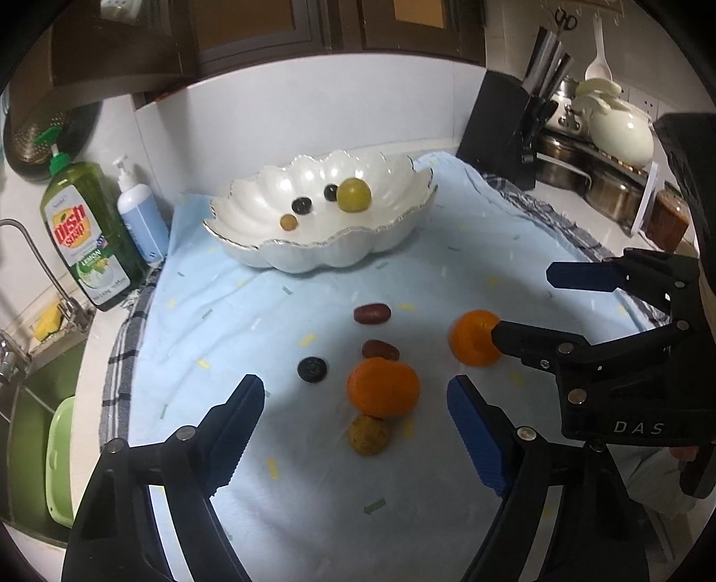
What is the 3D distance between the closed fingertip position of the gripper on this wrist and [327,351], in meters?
0.096

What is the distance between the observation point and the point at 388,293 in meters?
0.263

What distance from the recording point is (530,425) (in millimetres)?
156

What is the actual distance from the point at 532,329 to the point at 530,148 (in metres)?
0.474

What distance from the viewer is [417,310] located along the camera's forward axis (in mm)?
244

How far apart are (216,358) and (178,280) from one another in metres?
0.168

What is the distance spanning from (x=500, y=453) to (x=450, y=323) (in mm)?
175

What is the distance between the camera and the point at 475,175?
0.436 metres

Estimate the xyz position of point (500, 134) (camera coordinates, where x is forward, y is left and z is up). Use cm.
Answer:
(37.8, -26.4, 31.0)

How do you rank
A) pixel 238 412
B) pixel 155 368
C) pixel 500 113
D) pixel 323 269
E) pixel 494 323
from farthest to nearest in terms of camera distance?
pixel 500 113, pixel 323 269, pixel 155 368, pixel 494 323, pixel 238 412

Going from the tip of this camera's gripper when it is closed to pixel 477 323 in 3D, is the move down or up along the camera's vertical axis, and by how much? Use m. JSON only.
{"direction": "up", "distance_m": 0.021}

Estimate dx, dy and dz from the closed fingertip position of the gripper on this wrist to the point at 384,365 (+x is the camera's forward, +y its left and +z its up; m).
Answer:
(0.038, -0.019, -0.004)

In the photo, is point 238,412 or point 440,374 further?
point 440,374

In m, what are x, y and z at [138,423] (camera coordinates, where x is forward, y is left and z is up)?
(0.173, 0.195, -0.107)

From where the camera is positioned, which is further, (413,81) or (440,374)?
(413,81)

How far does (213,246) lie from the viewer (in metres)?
0.366

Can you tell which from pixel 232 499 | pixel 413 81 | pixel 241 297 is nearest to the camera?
pixel 232 499

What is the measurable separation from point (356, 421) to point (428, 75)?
59.0 cm

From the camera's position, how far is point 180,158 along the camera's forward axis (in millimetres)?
325

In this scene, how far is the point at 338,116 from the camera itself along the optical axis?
0.397 metres

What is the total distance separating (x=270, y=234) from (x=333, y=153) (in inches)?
7.30

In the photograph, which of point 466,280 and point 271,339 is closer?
point 271,339

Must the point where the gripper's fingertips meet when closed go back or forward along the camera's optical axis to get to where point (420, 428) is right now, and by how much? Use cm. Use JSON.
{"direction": "forward", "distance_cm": 4.0}

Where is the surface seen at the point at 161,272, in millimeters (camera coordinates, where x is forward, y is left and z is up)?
(322, 276, 45)

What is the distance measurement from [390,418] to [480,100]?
0.543 m

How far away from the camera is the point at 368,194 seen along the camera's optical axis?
0.357 m

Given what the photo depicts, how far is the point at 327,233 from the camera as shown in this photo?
341mm
